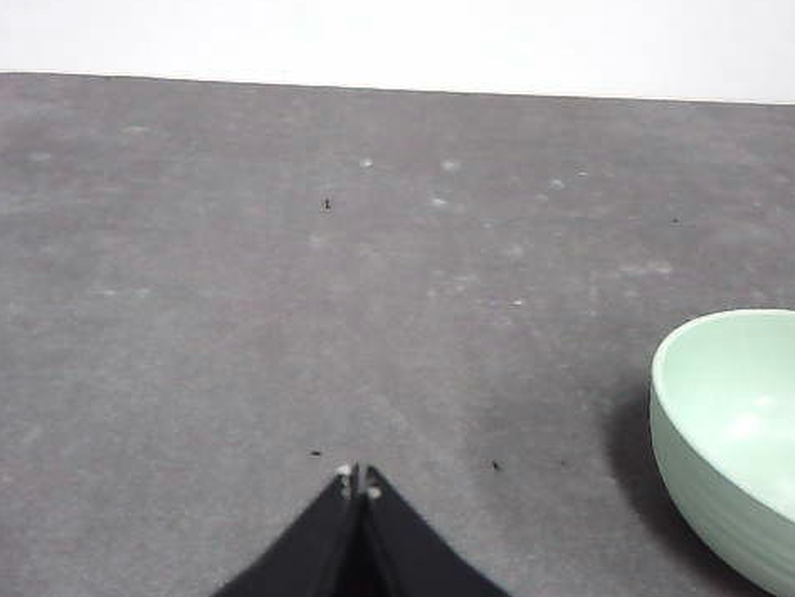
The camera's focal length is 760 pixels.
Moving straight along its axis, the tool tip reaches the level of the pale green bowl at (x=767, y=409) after 7.1 in.
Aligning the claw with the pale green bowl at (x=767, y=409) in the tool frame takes 6.6 in to the right and 2.6 in down.
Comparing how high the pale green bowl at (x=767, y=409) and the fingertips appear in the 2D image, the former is higher.
